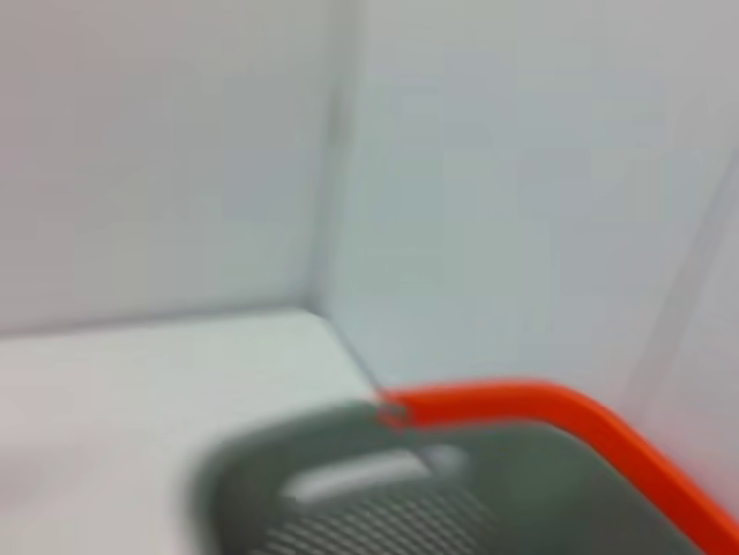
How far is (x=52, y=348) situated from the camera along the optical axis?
65.7 centimetres

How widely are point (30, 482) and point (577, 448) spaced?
15.71 inches

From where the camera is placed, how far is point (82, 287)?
0.646m

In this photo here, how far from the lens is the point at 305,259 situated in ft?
2.443

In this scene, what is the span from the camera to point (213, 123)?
0.618 metres

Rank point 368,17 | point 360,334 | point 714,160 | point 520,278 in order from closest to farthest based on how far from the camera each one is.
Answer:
1. point 714,160
2. point 520,278
3. point 368,17
4. point 360,334

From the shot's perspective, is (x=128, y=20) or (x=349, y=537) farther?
(x=128, y=20)

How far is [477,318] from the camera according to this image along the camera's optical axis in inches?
23.32

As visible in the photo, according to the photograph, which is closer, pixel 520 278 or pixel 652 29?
pixel 652 29

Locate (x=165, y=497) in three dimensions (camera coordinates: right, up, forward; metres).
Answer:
(-0.162, -0.166, 0.541)

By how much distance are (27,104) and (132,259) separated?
0.164m

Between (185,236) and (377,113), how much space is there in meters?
0.216

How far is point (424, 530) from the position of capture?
0.444 meters

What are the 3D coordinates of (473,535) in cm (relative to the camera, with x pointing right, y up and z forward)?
(6.4, -16.8, 46.5)

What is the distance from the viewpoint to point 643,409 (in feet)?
1.481

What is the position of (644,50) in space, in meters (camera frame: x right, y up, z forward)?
(0.158, 0.136, 0.417)

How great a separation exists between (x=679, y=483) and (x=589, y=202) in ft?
0.602

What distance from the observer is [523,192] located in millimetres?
524

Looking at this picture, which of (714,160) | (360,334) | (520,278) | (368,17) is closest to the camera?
(714,160)

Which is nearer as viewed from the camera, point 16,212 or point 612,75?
point 612,75

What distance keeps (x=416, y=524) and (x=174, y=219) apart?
1.192 feet

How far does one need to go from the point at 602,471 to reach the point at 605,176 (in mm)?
186

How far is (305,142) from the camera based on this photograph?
66.8cm
